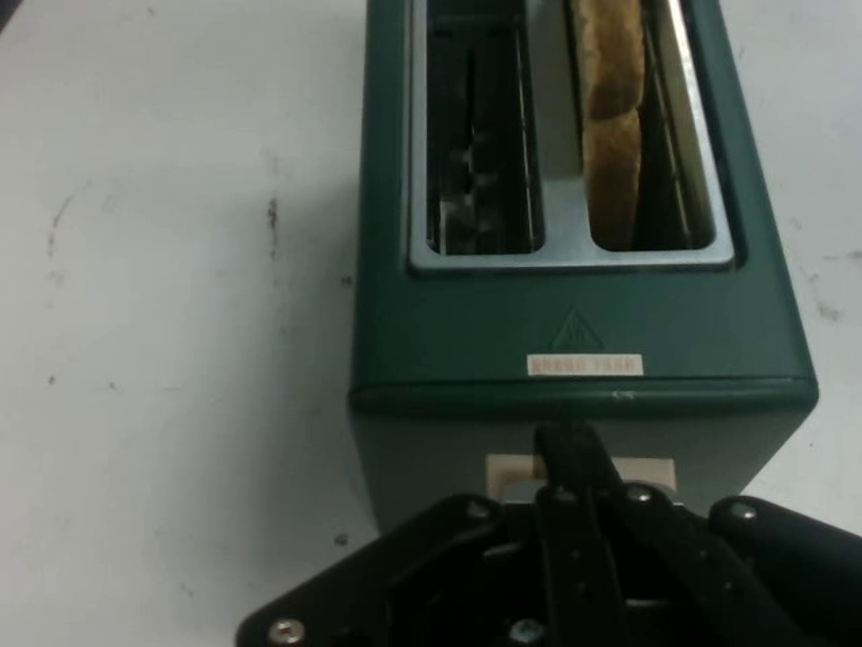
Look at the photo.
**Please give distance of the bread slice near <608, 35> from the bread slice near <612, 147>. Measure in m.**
0.033 m

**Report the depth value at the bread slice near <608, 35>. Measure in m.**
The depth is 0.219 m.

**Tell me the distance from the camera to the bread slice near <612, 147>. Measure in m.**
Roughly 0.240 m.

